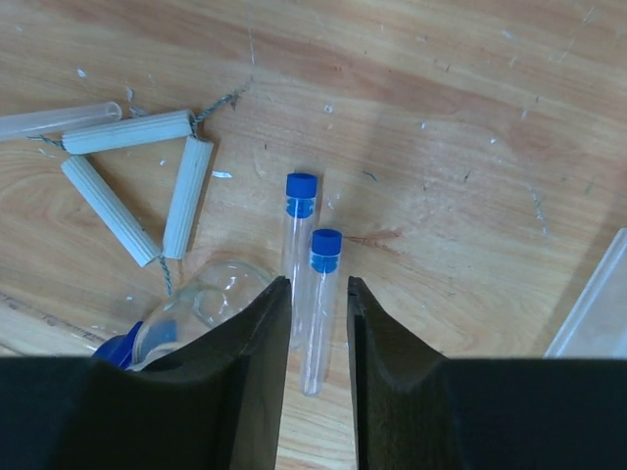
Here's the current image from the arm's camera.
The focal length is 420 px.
Checking the spot at pixel 217,443 against the spot at pixel 569,137, the farther from the camera turns out to be the spot at pixel 569,137.
Looking through the camera, the spot at pixel 443,280 is about 0.190 m away.
The z-distance from the camera to the spot at pixel 246,174 is 0.184 m.
The real-world distance between the spot at pixel 256,407 and the spot at pixel 569,137 is approximately 0.161 m.
